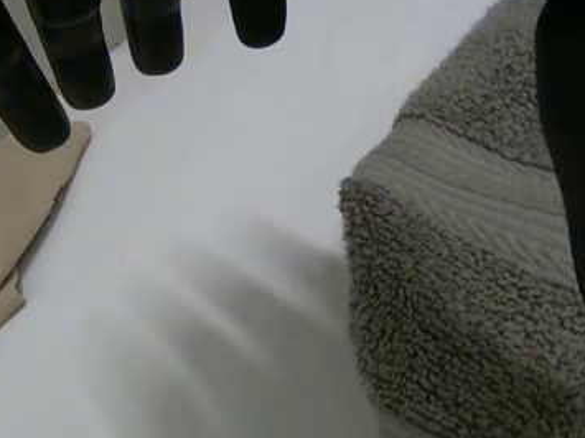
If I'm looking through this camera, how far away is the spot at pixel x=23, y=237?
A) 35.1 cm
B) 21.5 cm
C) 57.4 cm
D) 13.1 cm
A
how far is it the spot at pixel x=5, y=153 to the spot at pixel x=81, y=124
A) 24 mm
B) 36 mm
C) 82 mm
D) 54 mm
D
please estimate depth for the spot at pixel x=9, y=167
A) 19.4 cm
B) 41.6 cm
B
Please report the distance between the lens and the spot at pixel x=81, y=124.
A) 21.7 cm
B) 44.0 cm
B
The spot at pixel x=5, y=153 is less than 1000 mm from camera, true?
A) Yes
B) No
A
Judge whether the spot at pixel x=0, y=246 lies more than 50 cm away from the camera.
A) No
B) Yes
A
